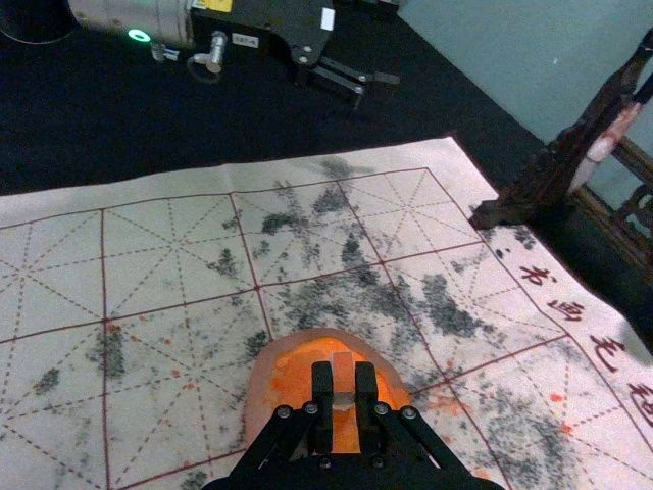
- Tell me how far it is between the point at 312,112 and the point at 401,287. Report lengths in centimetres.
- Close to 23.5 centimetres.
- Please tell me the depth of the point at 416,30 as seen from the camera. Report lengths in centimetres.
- About 63.7 centimetres from the camera.
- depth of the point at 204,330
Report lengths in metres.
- I'd say 0.257 metres.
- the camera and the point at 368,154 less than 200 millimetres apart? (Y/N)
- N.
